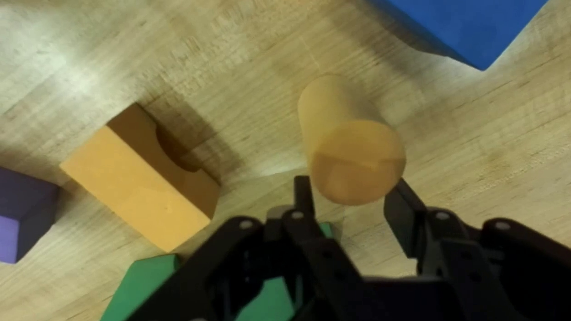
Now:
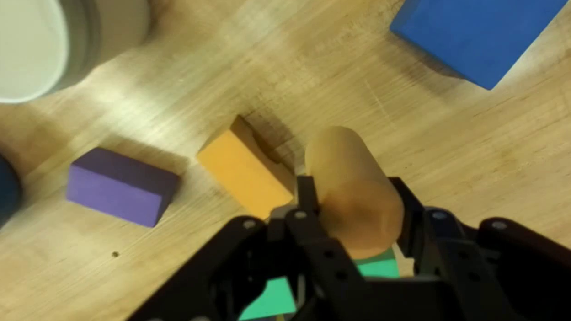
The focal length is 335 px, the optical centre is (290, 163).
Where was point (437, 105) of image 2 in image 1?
[410, 92]
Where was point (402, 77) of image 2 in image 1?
[363, 53]
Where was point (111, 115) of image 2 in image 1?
out of view
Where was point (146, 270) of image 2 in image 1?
[36, 306]
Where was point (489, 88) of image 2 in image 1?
[482, 68]
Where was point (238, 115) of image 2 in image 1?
[136, 104]
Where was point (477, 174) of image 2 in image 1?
[458, 183]
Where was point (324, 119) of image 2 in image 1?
[258, 109]
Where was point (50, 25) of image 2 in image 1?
out of view
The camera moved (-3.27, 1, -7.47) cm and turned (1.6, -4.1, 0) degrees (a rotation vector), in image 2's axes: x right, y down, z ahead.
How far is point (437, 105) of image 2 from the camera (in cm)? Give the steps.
In image 1: (410, 92)
Lens distortion: small
Without the rotation = (410, 92) rotated by (-1.6, 4.1, 0) degrees = (437, 100)
Shift in y = 100 - 105 = -5 px, too small to triangulate
Estimated depth ≈ 26.6 cm
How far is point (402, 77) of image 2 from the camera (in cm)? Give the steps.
In image 1: (363, 53)
Lens distortion: small
Without the rotation = (363, 53) rotated by (-1.6, 4.1, 0) degrees = (388, 61)
Shift in y = 61 - 77 = -16 px
Pixels from centre = 61 - 163 = -102 px
Depth = (focal length · move down - pixels from centre · move ahead) / shift = (335 · 1 - (-102) · (-7.47)) / (-16) = (335 - 761.94) / (-16) = -426.94 / (-16) = 26.7 cm
